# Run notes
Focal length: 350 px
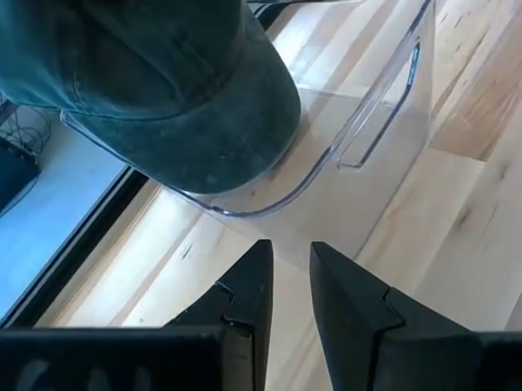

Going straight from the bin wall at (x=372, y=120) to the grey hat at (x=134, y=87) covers 13.9 centimetres.
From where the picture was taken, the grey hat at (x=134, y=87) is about 21.1 centimetres away.
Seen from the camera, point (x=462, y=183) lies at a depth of 22.7 centimetres.
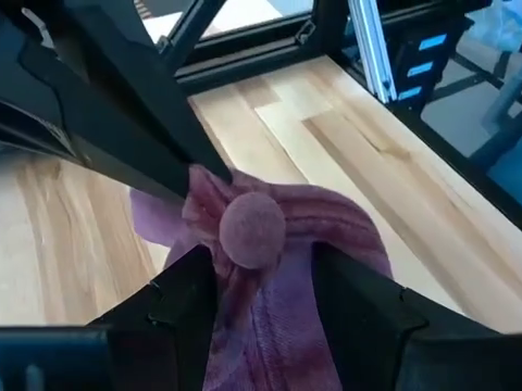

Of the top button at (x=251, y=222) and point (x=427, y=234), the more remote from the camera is point (x=427, y=234).
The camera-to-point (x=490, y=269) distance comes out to 28.6 centimetres.
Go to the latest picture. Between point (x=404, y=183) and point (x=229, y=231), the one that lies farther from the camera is point (x=404, y=183).
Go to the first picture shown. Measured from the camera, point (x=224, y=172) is 27.0 centimetres away.
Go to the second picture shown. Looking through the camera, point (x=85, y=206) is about 30.5 centimetres away.
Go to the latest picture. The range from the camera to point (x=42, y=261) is 27.1 centimetres.
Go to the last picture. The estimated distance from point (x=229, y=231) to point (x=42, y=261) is 25.0 centimetres.
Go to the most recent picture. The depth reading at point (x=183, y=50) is 38.2 centimetres.
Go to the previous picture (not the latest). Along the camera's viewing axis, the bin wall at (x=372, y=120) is 17.7 centimetres out.
